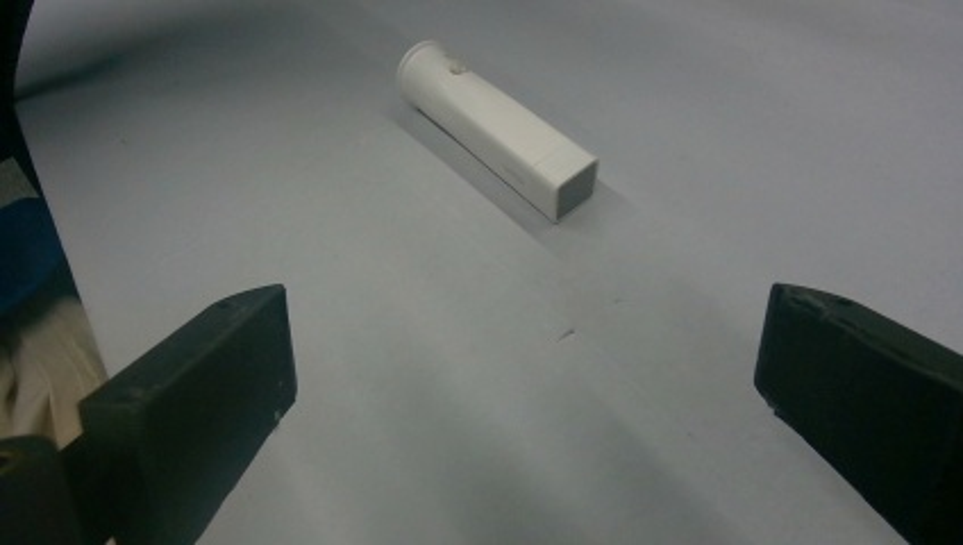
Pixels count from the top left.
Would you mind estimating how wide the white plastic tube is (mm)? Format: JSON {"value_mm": 23}
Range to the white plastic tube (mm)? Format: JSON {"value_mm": 159}
